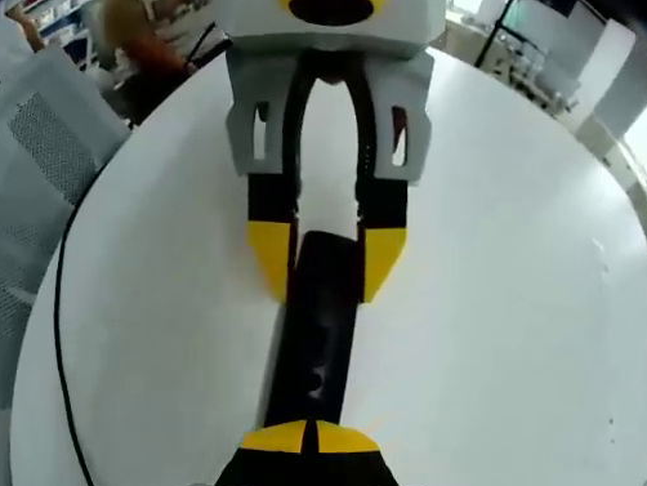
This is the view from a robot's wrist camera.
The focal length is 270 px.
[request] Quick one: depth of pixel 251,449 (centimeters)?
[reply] Looks like 6.5 cm.
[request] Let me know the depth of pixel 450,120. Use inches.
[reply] Close to 11.2 in.
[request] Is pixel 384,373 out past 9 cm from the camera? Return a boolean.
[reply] True
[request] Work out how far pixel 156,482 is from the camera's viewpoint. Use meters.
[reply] 0.088 m, roughly.
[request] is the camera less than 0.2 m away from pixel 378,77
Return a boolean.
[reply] True
